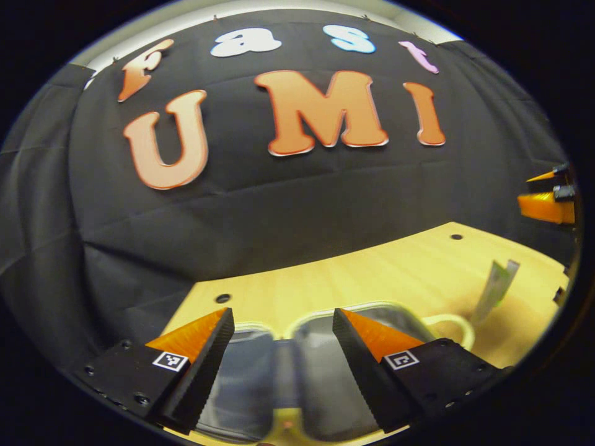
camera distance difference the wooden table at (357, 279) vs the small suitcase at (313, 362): 28.6 centimetres
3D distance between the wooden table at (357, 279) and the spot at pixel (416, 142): 60.1 centimetres
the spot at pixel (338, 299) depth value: 47.9 centimetres
